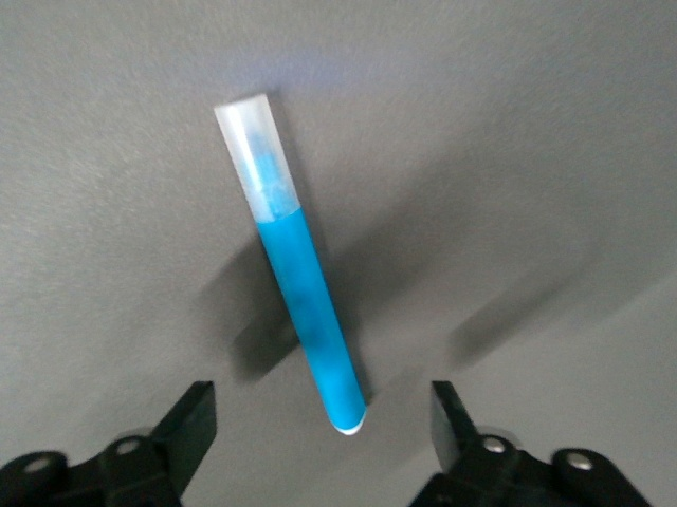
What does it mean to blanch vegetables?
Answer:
Boil briefly, then cool quickly
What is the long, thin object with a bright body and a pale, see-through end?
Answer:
It looks like a blue marker with a translucent cap.
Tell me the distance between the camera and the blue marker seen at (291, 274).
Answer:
14 cm
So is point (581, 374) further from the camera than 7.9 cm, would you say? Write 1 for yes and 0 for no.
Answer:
1
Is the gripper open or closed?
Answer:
Open
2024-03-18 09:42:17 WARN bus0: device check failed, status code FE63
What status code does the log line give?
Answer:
FE63
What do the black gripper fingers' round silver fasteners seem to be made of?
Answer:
Metal
